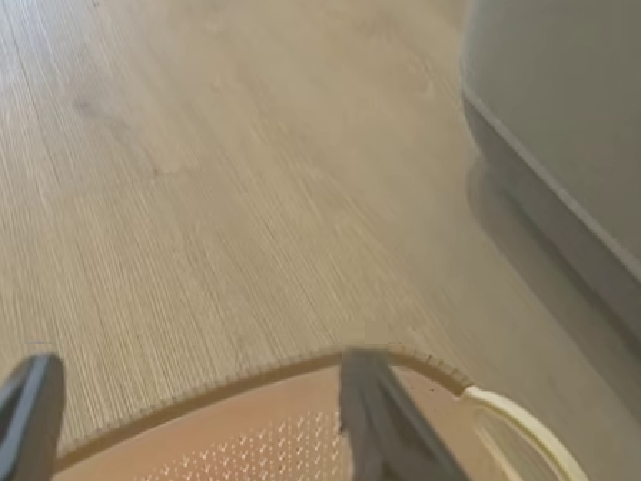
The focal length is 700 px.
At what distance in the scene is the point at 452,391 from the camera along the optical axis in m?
0.391

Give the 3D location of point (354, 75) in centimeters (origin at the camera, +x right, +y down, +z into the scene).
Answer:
(3.7, -20.0, 88.0)

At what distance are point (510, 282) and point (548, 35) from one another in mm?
222

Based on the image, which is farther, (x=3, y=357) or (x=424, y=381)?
(x=3, y=357)

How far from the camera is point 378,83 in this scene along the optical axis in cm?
86.9

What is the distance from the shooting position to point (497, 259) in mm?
675

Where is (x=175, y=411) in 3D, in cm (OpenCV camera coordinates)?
(-7.9, 9.2, 36.8)

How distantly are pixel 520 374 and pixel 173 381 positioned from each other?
0.919 feet

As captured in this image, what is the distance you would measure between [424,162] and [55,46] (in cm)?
50.9

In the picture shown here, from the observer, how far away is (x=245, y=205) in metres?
0.713

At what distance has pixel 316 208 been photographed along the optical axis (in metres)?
0.713

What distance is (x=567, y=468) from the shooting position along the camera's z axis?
33.8cm

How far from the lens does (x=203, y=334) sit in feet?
1.963

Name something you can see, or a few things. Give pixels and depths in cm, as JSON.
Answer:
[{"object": "basket wall", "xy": [198, 467], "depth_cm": 40.8}]

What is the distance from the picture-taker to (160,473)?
0.392m

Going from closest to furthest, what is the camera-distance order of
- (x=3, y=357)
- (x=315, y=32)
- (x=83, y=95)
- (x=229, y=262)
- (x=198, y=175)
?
1. (x=3, y=357)
2. (x=229, y=262)
3. (x=198, y=175)
4. (x=83, y=95)
5. (x=315, y=32)

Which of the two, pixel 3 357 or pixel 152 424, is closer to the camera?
pixel 152 424

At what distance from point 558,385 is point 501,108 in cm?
22.9
